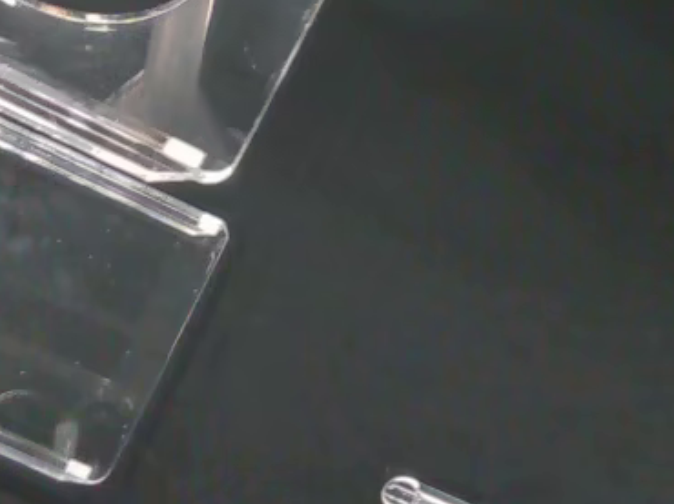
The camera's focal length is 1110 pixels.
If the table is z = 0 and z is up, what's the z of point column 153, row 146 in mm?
Point column 153, row 146 is 183 mm above the table.

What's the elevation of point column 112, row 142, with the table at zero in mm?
Relative to the table, the height of point column 112, row 142 is 181 mm.

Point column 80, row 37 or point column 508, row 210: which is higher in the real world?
The one that's higher is point column 80, row 37.

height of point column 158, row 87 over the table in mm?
Point column 158, row 87 is 185 mm above the table.

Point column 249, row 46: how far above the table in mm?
Point column 249, row 46 is 186 mm above the table.

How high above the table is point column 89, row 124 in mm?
Point column 89, row 124 is 182 mm above the table.

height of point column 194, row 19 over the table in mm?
Measured up from the table, point column 194, row 19 is at 186 mm.

